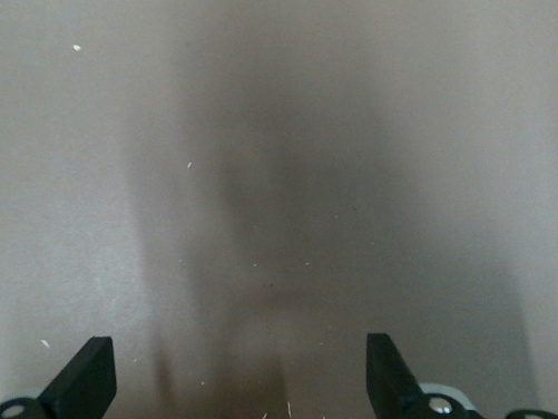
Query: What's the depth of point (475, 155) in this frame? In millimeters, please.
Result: 330 millimeters
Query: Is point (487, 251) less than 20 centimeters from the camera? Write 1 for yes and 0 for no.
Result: 0
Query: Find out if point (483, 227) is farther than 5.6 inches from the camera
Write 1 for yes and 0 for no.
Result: 1
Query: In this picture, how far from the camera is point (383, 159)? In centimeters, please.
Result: 31.5 centimeters
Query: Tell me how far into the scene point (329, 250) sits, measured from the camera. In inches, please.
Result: 12.0 inches
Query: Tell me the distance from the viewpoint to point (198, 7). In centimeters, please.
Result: 28.8 centimeters
